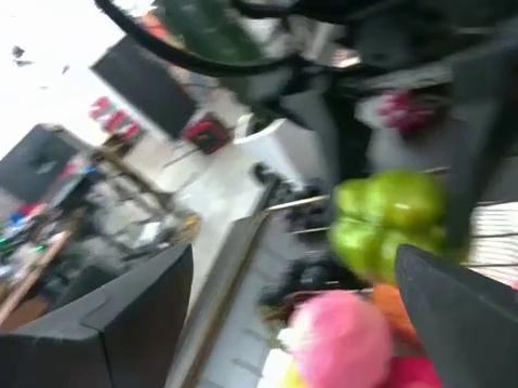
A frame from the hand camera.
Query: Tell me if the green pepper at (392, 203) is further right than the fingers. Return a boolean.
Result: true
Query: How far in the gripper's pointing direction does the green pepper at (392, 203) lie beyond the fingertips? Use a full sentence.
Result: For the fingertips to be even with the green pepper at (392, 203), the arm must advance 1.9in.
